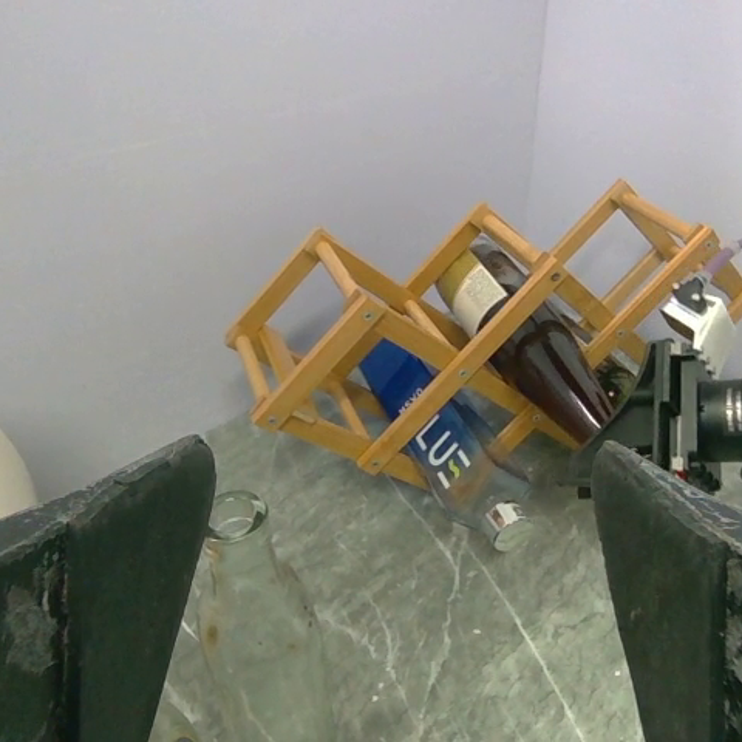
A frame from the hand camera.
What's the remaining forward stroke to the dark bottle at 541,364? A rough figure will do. ~28 cm.
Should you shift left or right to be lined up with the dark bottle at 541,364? Right.
